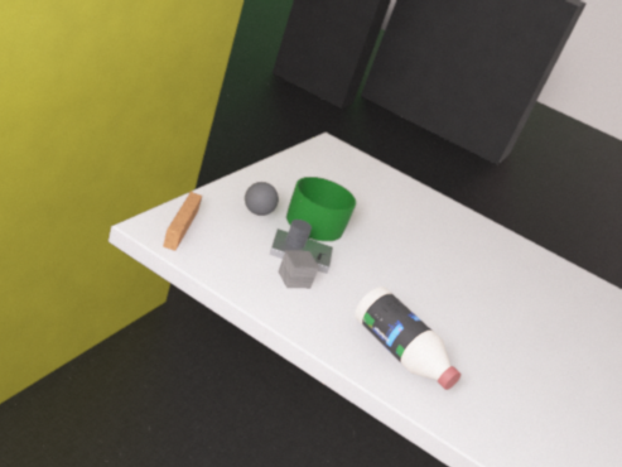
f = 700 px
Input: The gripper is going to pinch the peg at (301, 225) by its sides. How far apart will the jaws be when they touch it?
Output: 32 millimetres
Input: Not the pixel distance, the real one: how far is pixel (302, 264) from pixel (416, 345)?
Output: 204 millimetres
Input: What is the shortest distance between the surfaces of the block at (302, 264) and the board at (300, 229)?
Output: 18 millimetres
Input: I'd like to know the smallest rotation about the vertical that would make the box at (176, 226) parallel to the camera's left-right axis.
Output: 83°
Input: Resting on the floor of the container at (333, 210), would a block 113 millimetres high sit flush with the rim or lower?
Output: no
